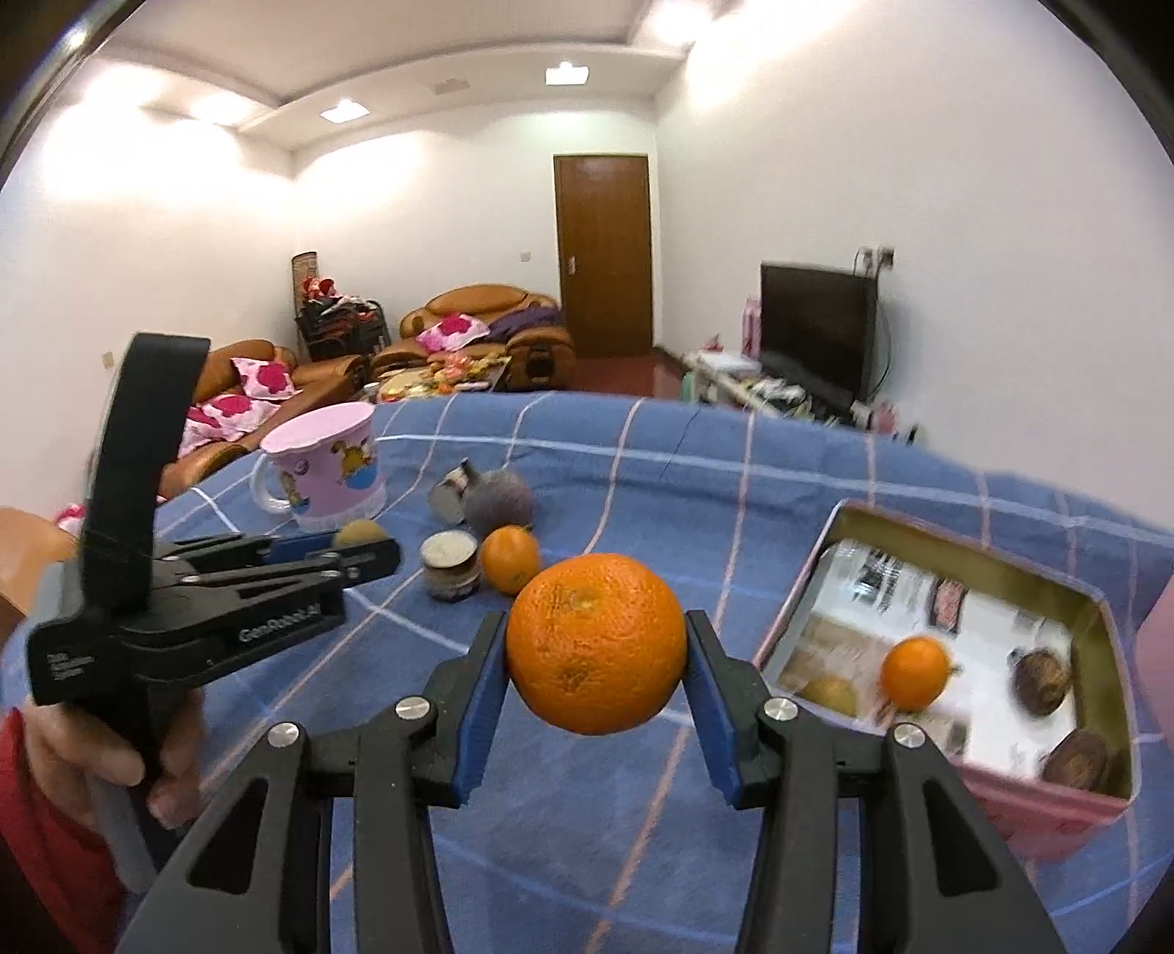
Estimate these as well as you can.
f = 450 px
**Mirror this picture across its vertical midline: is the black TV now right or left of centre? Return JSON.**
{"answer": "left"}

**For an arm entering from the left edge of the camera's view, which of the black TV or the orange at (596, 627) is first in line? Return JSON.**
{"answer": "the orange"}

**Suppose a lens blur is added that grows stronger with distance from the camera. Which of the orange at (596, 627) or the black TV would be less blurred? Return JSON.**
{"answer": "the orange"}

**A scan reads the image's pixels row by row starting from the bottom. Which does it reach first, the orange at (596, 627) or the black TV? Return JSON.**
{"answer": "the orange"}

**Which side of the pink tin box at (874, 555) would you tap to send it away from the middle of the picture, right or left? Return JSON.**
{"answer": "left"}

